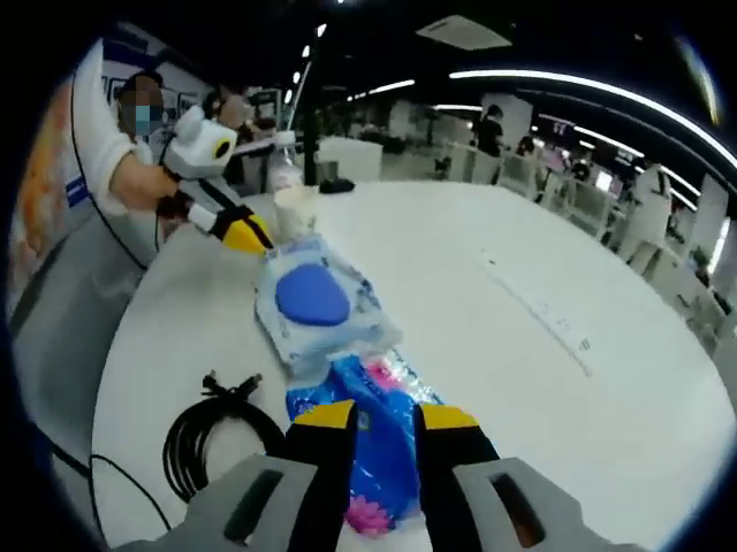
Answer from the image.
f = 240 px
Tell me whether the spot at pixel (x=569, y=292) is closer to the camera than the spot at pixel (x=523, y=102).
Yes.
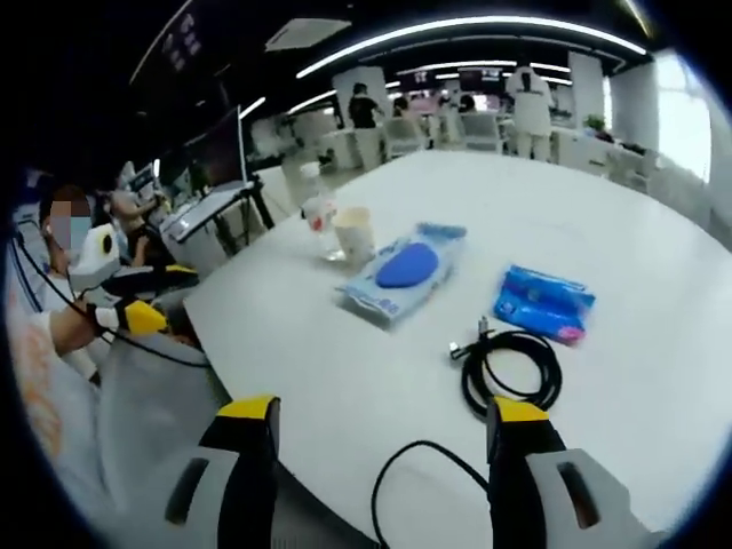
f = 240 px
Tell me whether the spot at pixel (x=329, y=173) is closer to the camera than the spot at pixel (x=405, y=456).
No.
